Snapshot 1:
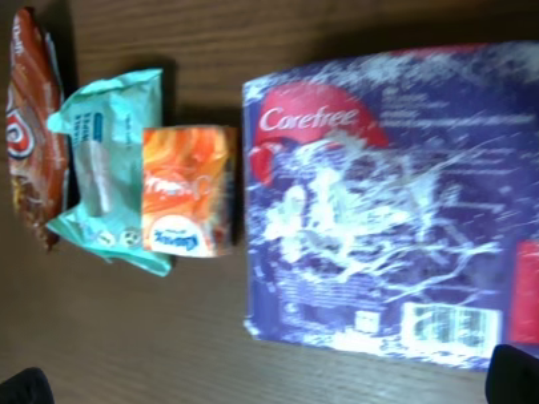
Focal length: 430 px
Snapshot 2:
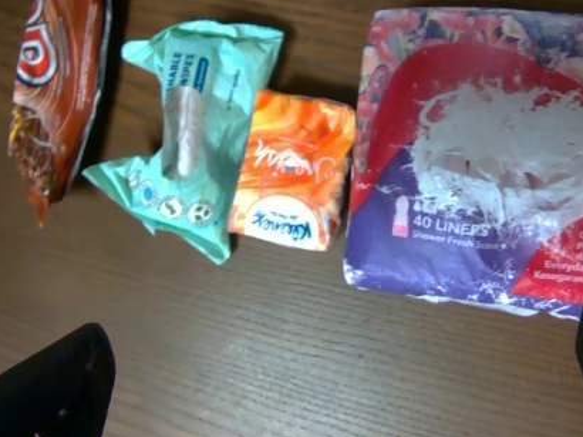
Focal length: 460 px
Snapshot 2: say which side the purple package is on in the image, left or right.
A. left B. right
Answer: B
